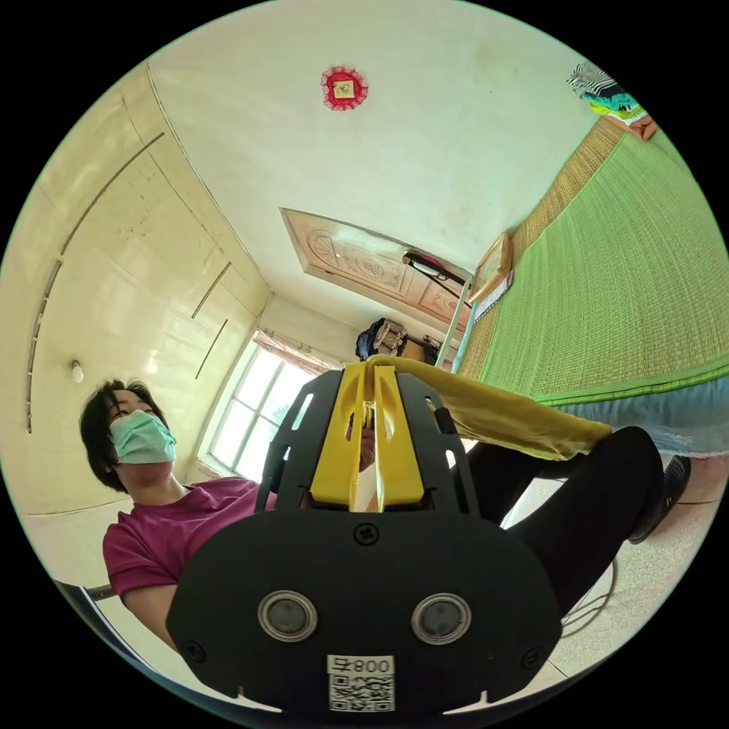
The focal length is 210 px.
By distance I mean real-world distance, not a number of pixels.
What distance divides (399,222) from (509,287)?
2.913 ft

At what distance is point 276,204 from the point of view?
1.472m

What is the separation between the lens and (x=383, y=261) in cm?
180.2

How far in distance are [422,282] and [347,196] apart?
3.321 ft

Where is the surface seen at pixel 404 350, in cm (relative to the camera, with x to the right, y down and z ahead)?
(54.0, -25.9, 270.2)

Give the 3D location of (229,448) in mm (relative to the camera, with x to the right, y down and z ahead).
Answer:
(-2554, 1493, 3430)

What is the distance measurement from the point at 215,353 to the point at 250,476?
228.6cm

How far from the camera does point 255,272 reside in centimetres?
286.9

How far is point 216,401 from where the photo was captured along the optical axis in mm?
3241

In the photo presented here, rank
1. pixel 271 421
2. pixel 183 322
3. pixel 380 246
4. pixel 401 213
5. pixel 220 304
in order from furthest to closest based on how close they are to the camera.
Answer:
pixel 271 421
pixel 220 304
pixel 183 322
pixel 380 246
pixel 401 213

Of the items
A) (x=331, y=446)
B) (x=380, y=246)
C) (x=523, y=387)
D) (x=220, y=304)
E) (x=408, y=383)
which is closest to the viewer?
(x=331, y=446)

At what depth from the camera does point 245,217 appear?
5.793ft

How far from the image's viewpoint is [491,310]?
0.966 m

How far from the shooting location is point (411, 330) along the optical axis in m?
2.656

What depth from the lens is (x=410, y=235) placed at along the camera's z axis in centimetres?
132.1

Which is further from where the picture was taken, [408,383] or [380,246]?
[380,246]

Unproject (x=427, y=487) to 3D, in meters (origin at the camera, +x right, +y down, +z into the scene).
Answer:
(0.021, 0.038, 0.060)

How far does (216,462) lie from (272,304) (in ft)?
10.612

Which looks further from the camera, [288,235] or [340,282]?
[340,282]

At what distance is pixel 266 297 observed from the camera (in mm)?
3427

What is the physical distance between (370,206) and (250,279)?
8.069 feet

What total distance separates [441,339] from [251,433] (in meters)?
3.496

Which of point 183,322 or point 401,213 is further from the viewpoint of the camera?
point 183,322
